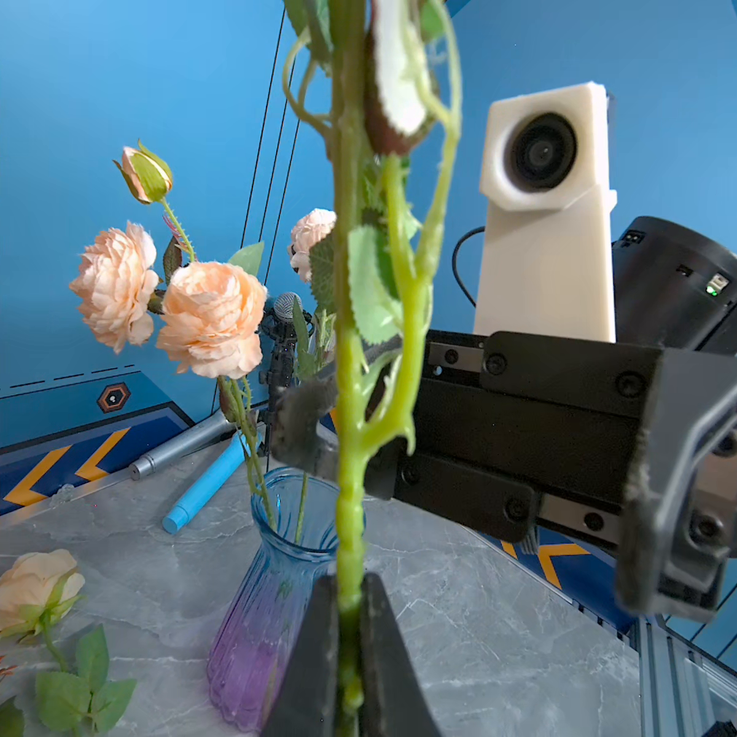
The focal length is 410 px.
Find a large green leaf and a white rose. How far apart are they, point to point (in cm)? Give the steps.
Large green leaf: at (62, 692), depth ≈ 35.2 cm
White rose: at (26, 587), depth ≈ 39.7 cm
Offset in the image plane ≈ 9.1 cm
Depth offset = 39.7 − 35.2 = 4.5 cm
Straight-line distance = √(offset in the image plane² + depth offset²) = √(9.1² + 4.5²) = 10.2 cm
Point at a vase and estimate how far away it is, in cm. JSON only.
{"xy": [263, 620], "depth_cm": 36.5}
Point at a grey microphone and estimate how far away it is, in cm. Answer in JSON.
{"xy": [210, 428], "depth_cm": 72.8}
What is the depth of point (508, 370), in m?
0.15
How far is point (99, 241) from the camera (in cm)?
25.6
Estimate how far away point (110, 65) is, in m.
0.42
